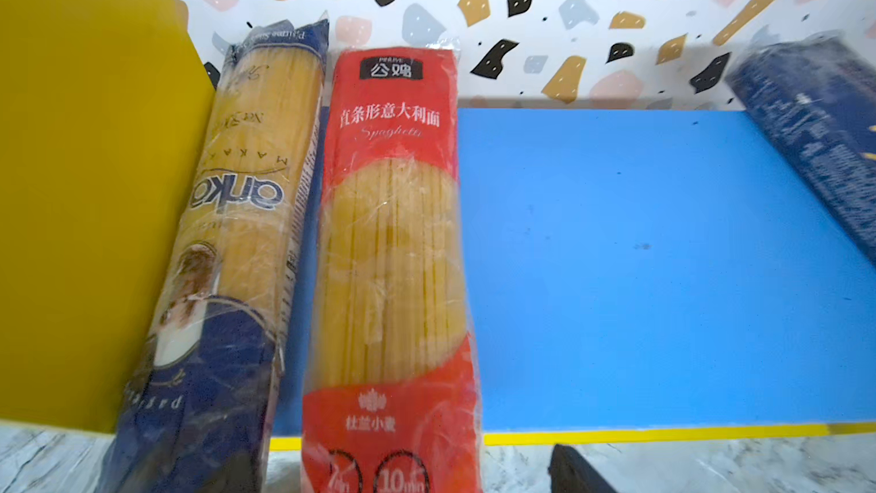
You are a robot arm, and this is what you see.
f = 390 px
Operator check: the blue-ended pack at (233,224) left or right of TCP?
=> left
Could you estimate how far the red pack at (392,249) is from the fingertips of the gripper? (Unit: millimetres) Roughly is fine. Leave out the unit.
=> 106
Up or down in the image to point at the blue-ended pack at (233,224)?
=> up
Need depth of the blue-ended pack at (233,224) from the camera. (Unit: millimetres) Roughly is fine. Leave out the unit.
=> 191
